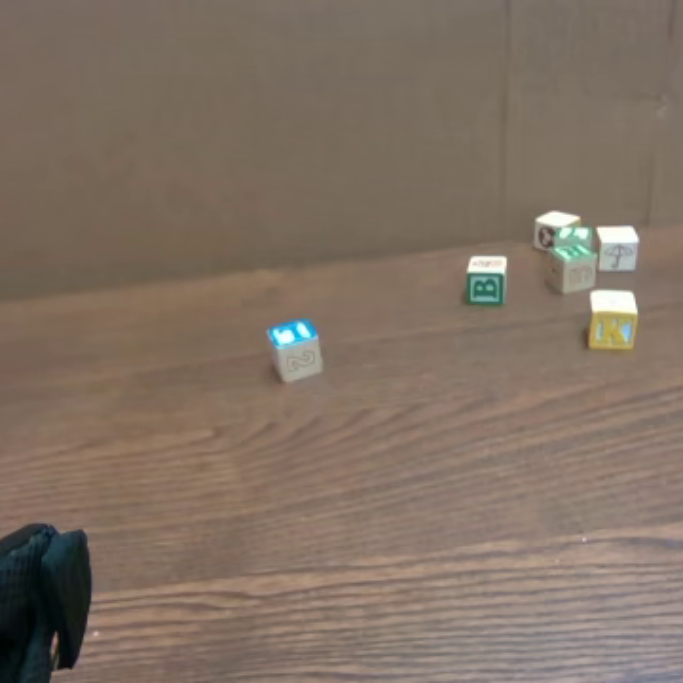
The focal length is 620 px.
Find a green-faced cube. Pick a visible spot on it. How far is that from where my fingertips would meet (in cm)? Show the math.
Where the fingertips would meet: pixel (358, 562), depth ≈ 9.5 cm
Green-faced cube: pixel (486, 266), depth ≈ 50.4 cm
Ahead = object depth - fingertip depth = 50.4 - 9.5 = 40.9 cm
Right of the fingertips ≈ 10.0 cm
Down from the fingertips ≈ -9.7 cm
Total distance = sqrt(ahead^2 + right^2 + down^2) = sqrt(40.9^2 + 10.0^2 + (-9.7)^2) = 43.2 cm
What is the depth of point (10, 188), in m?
0.61
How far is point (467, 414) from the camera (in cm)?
38.9
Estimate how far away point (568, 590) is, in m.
0.27
